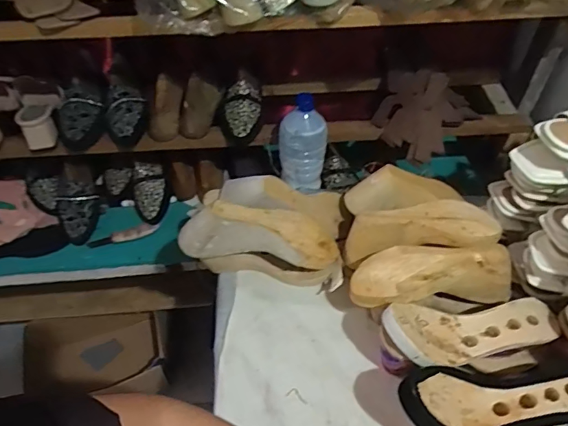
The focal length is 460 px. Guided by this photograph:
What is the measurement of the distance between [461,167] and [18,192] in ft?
3.375

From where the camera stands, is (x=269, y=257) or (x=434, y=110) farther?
(x=434, y=110)

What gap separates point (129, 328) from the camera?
1410 mm

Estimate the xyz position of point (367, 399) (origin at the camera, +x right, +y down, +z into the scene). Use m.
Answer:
(0.110, 0.247, 0.601)

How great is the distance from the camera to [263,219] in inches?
25.11

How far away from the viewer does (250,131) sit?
847 millimetres

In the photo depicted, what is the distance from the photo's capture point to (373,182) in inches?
27.28

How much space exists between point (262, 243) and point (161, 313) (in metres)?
0.853

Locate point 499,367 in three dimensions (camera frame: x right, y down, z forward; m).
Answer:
(0.294, 0.211, 0.619)

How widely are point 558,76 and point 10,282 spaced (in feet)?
3.746

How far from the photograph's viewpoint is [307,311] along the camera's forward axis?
0.693m

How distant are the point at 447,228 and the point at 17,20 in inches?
25.81

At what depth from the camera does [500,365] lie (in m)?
0.619

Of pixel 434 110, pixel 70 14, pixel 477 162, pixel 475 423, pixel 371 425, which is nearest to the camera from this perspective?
pixel 475 423

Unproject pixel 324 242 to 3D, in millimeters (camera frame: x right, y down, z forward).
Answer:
(61, 44, 683)

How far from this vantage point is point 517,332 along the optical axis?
1.874 feet

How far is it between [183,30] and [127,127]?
211 mm

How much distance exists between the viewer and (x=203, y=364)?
140.6 cm

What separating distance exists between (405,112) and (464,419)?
1.968 ft

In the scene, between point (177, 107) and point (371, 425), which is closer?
point (371, 425)

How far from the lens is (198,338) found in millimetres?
1400

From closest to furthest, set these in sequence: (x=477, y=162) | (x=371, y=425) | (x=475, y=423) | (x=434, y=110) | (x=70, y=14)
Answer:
(x=475, y=423)
(x=371, y=425)
(x=70, y=14)
(x=434, y=110)
(x=477, y=162)

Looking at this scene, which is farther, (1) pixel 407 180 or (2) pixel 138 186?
(2) pixel 138 186
